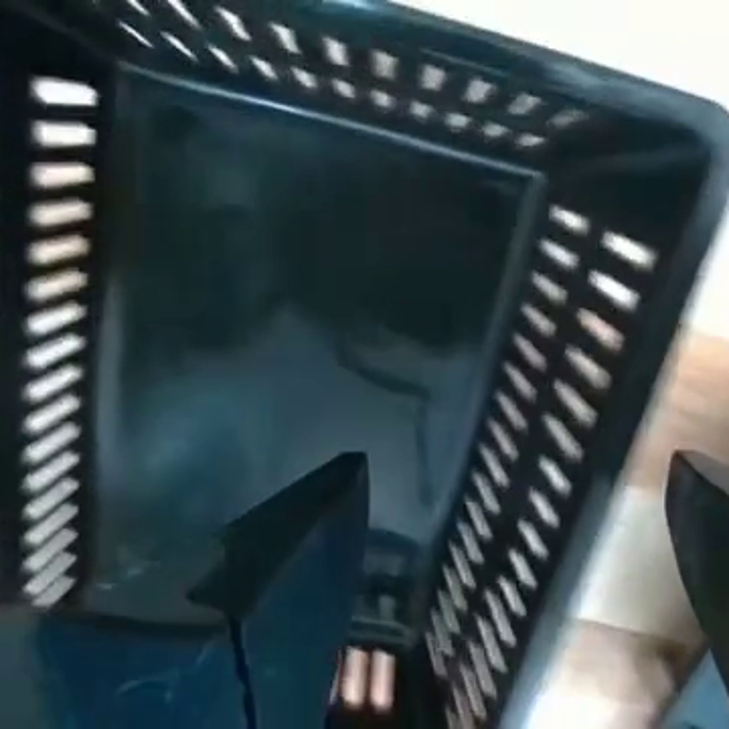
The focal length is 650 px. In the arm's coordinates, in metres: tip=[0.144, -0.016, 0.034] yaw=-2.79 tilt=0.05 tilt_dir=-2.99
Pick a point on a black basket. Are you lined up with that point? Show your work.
Black basket: at (310, 304)
Where the gripper would land: (493, 377)
Gap right in the image ≈ -0.042 m
Gap up in the image ≈ 0.016 m
Image right, in the arm's axes = (cos(yaw), sin(yaw)) = (cos(-2.79), sin(-2.79)) = (-0.939, -0.344)
Image up, in the arm's axes = (-sin(yaw), cos(yaw)) = (0.344, -0.939)
Move = gap right × image right + gap up × image up = -0.042 × (-0.939, -0.344) + 0.016 × (0.344, -0.939) = (0.045, -0.001) m
Goal = tip + move = (0.144, -0.016) + (0.045, -0.001) = (0.189, -0.017) m
Distance to move = √(0.045² + (-0.001)²) = 0.045 m
Lined up (within 0.02 m)? 0.045 ≥ 0.02, so no
